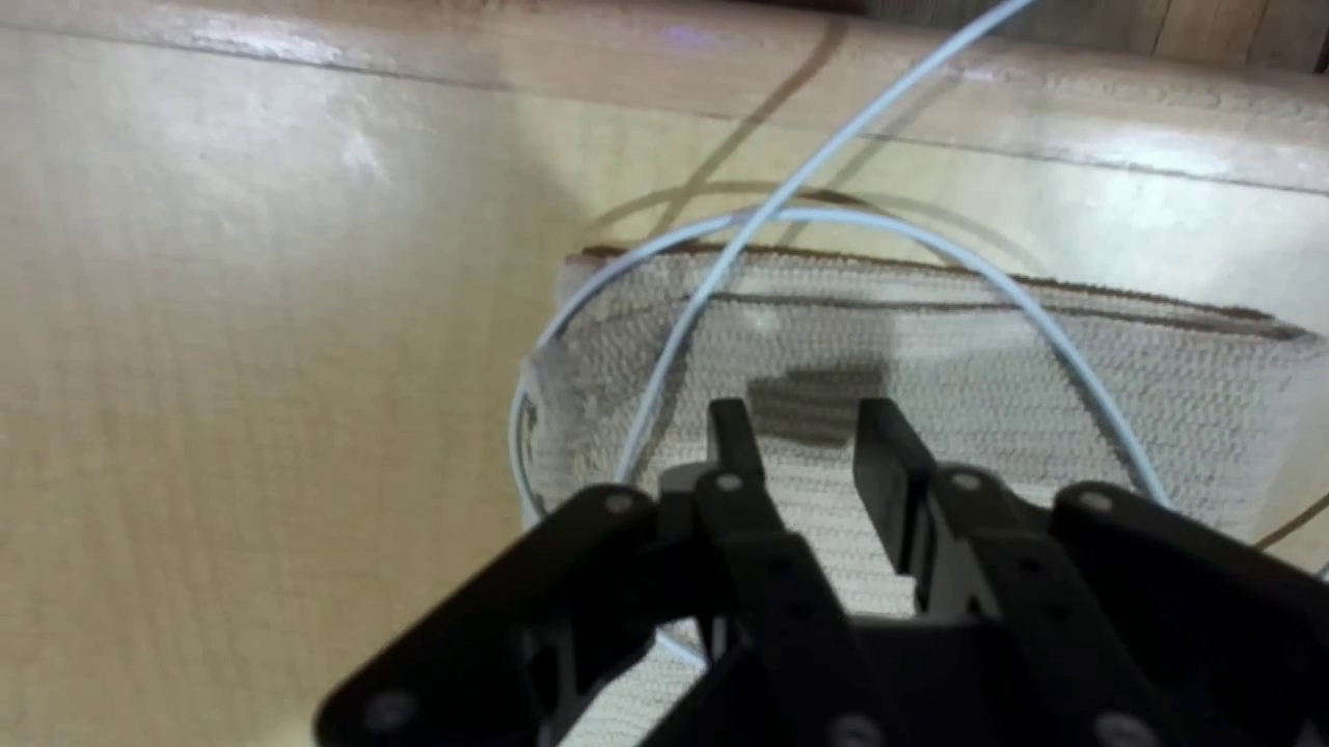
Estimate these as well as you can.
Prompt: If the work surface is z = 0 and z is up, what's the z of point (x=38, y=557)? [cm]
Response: 0.0

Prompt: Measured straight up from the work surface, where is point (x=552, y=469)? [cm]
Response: 1.7

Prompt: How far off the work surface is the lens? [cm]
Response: 18.7

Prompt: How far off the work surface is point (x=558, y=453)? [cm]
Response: 1.8

